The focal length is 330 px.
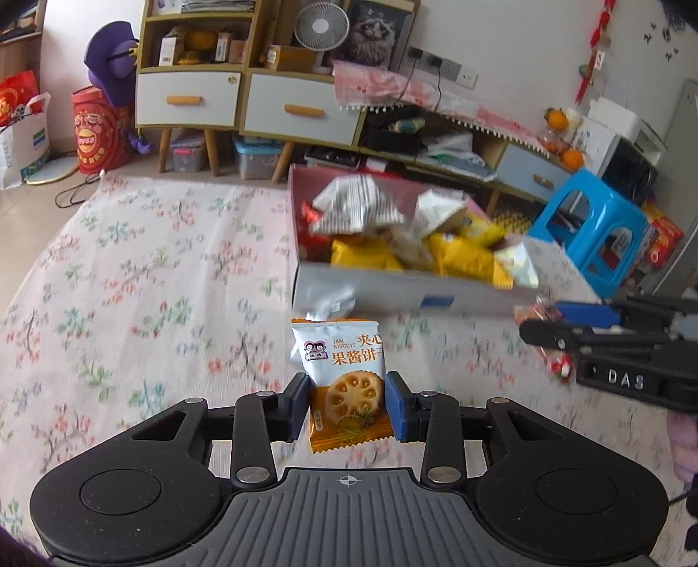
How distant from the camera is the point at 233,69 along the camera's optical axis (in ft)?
2.489

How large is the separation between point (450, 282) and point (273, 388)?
0.543ft

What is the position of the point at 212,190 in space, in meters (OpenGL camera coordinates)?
(-0.172, 0.139, -0.367)

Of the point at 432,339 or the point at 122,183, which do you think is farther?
the point at 122,183

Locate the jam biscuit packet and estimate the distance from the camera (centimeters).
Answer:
(343, 379), 13.9 centimeters

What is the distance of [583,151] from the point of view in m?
1.092

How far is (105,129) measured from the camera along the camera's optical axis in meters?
0.830

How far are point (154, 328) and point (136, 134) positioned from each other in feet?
3.769

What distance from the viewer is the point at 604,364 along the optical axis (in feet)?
0.384

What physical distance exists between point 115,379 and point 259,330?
0.117m

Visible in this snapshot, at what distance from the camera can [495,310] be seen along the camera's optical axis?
12.14 inches

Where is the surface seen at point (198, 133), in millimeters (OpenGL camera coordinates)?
(-540, 600, -963)

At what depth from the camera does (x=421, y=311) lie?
0.287 m

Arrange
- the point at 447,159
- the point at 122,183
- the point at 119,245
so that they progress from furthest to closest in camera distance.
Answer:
the point at 447,159
the point at 122,183
the point at 119,245

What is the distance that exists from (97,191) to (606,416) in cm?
66.9

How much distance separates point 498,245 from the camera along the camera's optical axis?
363 mm

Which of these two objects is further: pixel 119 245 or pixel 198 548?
pixel 119 245

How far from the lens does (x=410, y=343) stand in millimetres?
266
